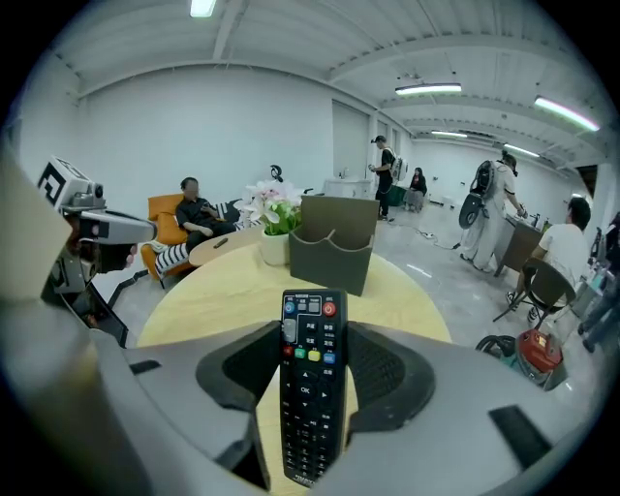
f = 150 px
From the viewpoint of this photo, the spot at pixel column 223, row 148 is 1.6 m away.
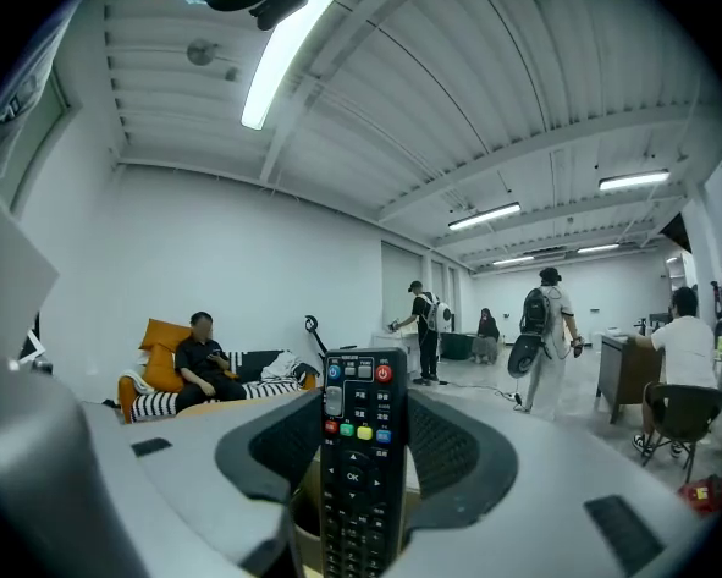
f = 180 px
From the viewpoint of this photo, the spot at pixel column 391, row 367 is 0.1 m away.
